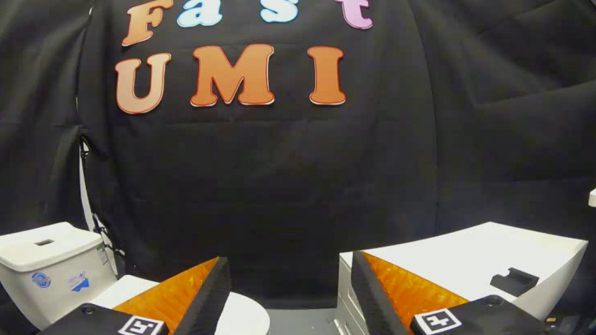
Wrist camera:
Input: What's the depth of the spot at pixel column 308, row 62 in this frame? [mm] Return JSON.
Output: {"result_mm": 1159}
Input: What's the depth of the white cabinet at column 477, row 256 in this frame? [mm] Return JSON.
Output: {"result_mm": 506}
Input: What's the depth of the spot at pixel column 86, row 163 in this frame? [mm] Return JSON.
Output: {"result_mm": 1206}
Input: What's the depth of the spot at pixel column 260, row 259 in this frame? [mm] Return JSON.
Output: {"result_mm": 1260}
Input: What's the depth of the spot at pixel column 245, row 110 in this frame? [mm] Return JSON.
Output: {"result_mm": 1161}
Input: What's the depth of the spot at pixel column 454, row 46 in this frame? [mm] Return JSON.
Output: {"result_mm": 1021}
Input: distance camera the spot at pixel column 98, row 153
[mm] Return JSON.
Output: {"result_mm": 1213}
Input: What's the depth to the spot at pixel column 287, row 194? [mm] Return JSON.
Output: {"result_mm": 1212}
